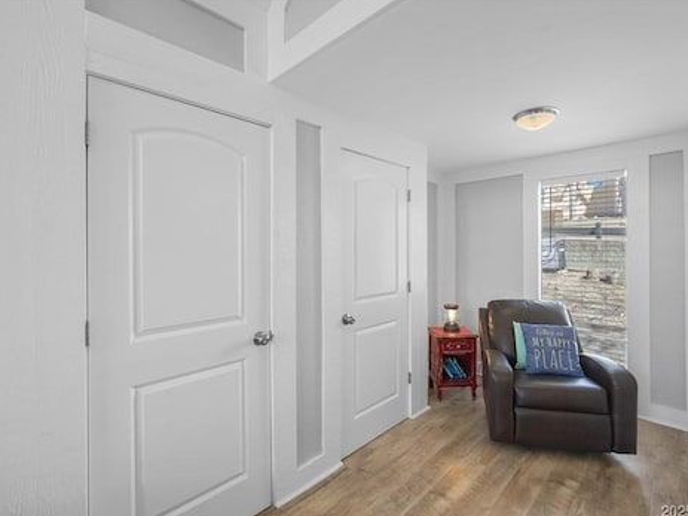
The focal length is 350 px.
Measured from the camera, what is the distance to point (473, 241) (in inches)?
147

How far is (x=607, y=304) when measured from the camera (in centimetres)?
290

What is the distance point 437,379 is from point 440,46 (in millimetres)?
2615

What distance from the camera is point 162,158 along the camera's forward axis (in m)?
1.51

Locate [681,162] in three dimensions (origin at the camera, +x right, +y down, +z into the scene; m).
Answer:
(2.51, -0.70, 2.46)

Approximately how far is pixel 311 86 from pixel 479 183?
242 cm

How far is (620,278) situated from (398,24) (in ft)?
9.13

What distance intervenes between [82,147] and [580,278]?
11.7 ft

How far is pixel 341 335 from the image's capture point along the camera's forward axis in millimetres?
2226

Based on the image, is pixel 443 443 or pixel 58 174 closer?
pixel 58 174

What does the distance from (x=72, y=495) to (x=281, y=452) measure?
875mm

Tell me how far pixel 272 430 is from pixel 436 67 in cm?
200

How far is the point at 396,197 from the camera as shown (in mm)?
2645

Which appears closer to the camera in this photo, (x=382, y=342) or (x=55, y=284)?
(x=55, y=284)

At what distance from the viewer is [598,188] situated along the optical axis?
292 cm

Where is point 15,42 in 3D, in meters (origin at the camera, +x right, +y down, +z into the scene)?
(-1.05, -0.70, 1.21)

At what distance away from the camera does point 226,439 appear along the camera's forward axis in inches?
67.1

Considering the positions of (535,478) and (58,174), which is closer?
(58,174)

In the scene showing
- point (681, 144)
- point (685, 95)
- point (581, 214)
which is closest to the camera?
point (685, 95)

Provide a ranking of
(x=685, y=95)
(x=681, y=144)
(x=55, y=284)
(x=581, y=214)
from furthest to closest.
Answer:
(x=581, y=214), (x=681, y=144), (x=685, y=95), (x=55, y=284)

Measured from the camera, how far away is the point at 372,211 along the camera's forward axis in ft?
8.07

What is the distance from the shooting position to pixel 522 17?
1.28m

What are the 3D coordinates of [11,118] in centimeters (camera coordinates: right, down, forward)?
(-107, -45, 120)
